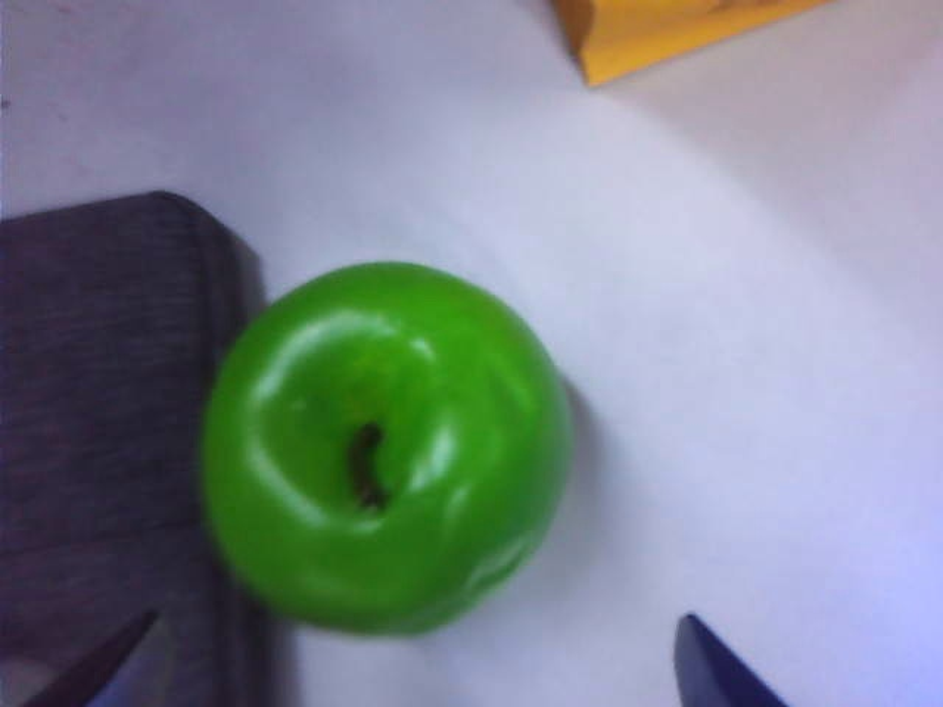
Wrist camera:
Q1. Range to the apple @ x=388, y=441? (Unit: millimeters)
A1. Its depth is about 124 mm.

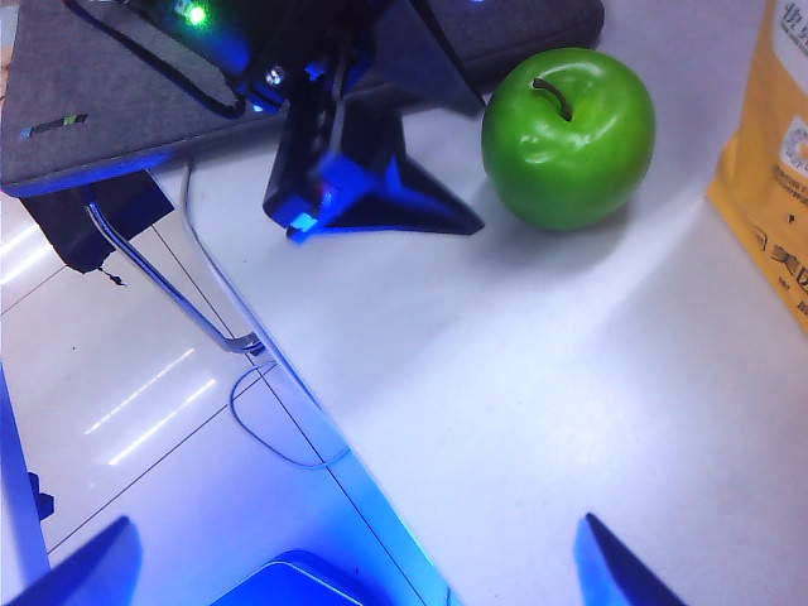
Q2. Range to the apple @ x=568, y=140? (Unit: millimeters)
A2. Its depth is about 248 mm.

